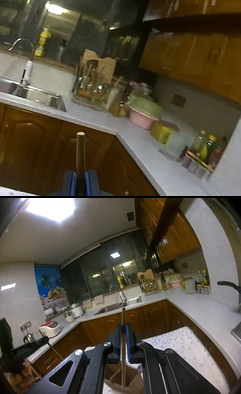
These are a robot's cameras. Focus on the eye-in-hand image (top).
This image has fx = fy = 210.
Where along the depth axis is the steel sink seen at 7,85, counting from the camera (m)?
The camera is 1.358 meters from the steel sink seen at 7,85.
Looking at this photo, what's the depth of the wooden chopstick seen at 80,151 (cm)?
Approximately 12.5 centimeters.
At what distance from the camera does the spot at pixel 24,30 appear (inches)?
About 63.7 inches.
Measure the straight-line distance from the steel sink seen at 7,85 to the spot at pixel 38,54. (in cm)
approx 35.5 centimeters
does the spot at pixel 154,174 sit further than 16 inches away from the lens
yes
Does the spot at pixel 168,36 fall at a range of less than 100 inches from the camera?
yes
